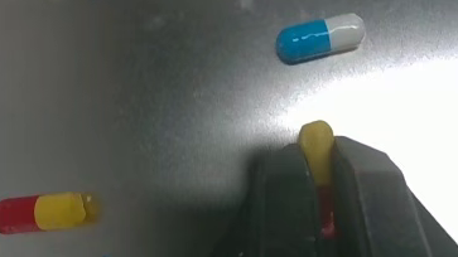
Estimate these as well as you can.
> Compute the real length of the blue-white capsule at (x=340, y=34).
2 centimetres
